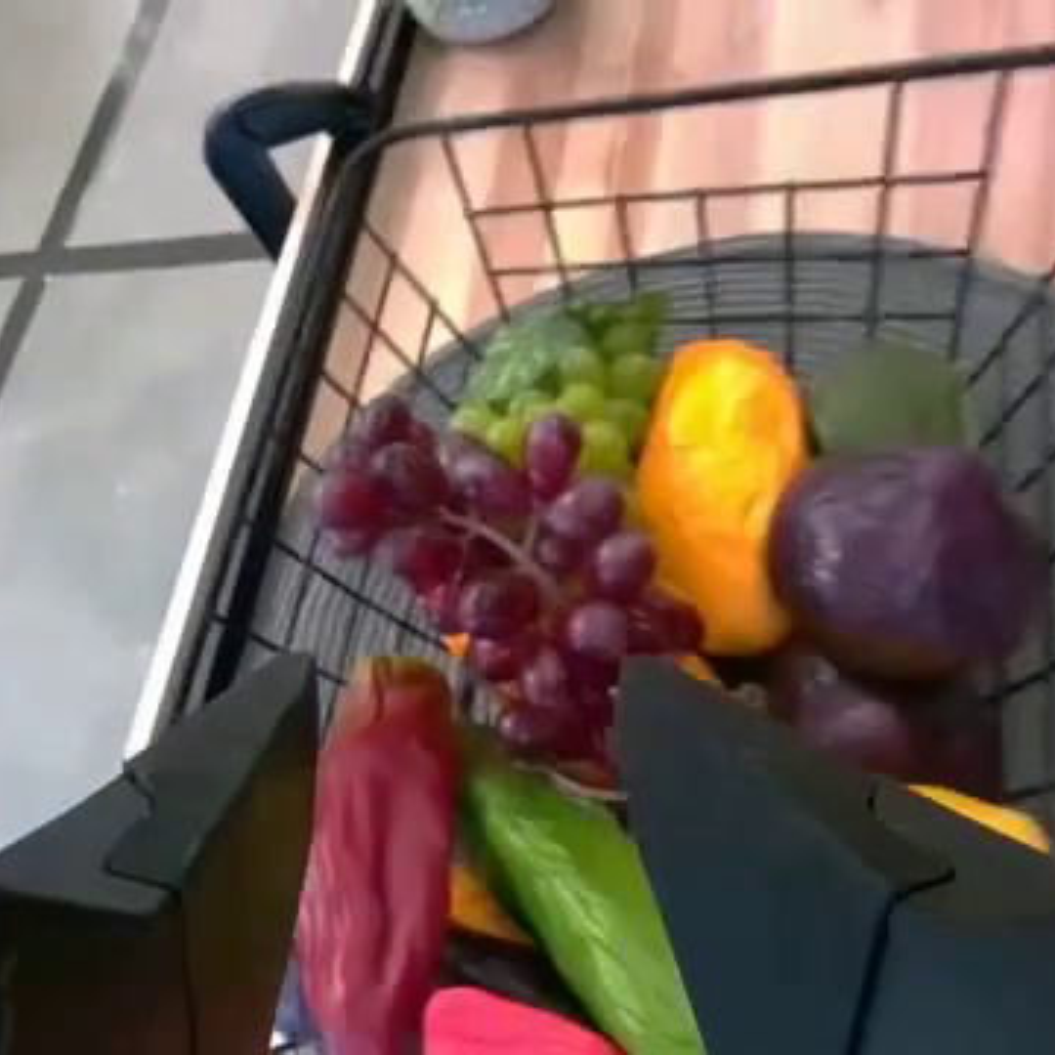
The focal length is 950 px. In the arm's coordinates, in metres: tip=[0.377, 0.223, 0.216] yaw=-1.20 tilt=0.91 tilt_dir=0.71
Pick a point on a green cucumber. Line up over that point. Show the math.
Green cucumber: pixel (584, 909)
Spot straight below the gripper: (720, 911)
Gap right in the image ~ -0.018 m
Gap up in the image ~ -0.009 m
Image right, in the arm's axes = (cos(yaw), sin(yaw)) = (cos(-1.20), sin(-1.20)) = (0.362, -0.932)
Image up, in the arm's axes = (-sin(yaw), cos(yaw)) = (0.932, 0.362)
Move = gap right * image right + gap up * image up = -0.018 * (0.362, -0.932) + (-0.009) * (0.932, 0.362) = (-0.015, 0.014) m
Target = tip + move = (0.377, 0.223) + (-0.015, 0.014) = (0.362, 0.237) m
Length of the move = sqrt((-0.015)**2 + 0.014**2) = 0.021 m
Lined up before moving (within 0.02 m)? 0.021 >= 0.02, so no
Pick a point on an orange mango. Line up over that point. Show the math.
Orange mango: pixel (719, 482)
Spot straight below the gripper: (720, 911)
Gap right in the image ~ 0.025 m
Gap up in the image ~ 0.113 m
Image right, in the arm's axes = (cos(yaw), sin(yaw)) = (cos(-1.20), sin(-1.20)) = (0.362, -0.932)
Image up, in the arm's axes = (-sin(yaw), cos(yaw)) = (0.932, 0.362)
Move = gap right * image right + gap up * image up = 0.025 * (0.362, -0.932) + 0.113 * (0.932, 0.362) = (0.114, 0.018) m
Target = tip + move = (0.377, 0.223) + (0.114, 0.018) = (0.491, 0.241) m
Length of the move = sqrt(0.114**2 + 0.018**2) = 0.115 m
Lined up before moving (within 0.02 m)? 0.115 >= 0.02, so no
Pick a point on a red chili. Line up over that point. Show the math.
Red chili: pixel (370, 851)
Spot straight below the gripper: (720, 911)
Gap right in the image ~ -0.069 m
Gap up in the image ~ 0.007 m
Image right, in the arm's axes = (cos(yaw), sin(yaw)) = (cos(-1.20), sin(-1.20)) = (0.362, -0.932)
Image up, in the arm's axes = (-sin(yaw), cos(yaw)) = (0.932, 0.362)
Move = gap right * image right + gap up * image up = -0.069 * (0.362, -0.932) + 0.007 * (0.932, 0.362) = (-0.018, 0.067) m
Target = tip + move = (0.377, 0.223) + (-0.018, 0.067) = (0.359, 0.290) m
Length of the move = sqrt((-0.018)**2 + 0.067**2) = 0.069 m
Lined up before moving (within 0.02 m)? 0.069 >= 0.02, so no
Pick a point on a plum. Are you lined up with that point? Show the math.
Plum: pixel (898, 564)
Spot straight below the gripper: (720, 911)
Gap right in the image ~ 0.061 m
Gap up in the image ~ 0.064 m
Image right, in the arm's axes = (cos(yaw), sin(yaw)) = (cos(-1.20), sin(-1.20)) = (0.362, -0.932)
Image up, in the arm's axes = (-sin(yaw), cos(yaw)) = (0.932, 0.362)
Move = gap right * image right + gap up * image up = 0.061 * (0.362, -0.932) + 0.064 * (0.932, 0.362) = (0.082, -0.034) m
Target = tip + move = (0.377, 0.223) + (0.082, -0.034) = (0.459, 0.189) m
Length of the move = sqrt(0.082**2 + (-0.034)**2) = 0.089 m
Lined up (within 0.02 m)? 0.089 >= 0.02, so no
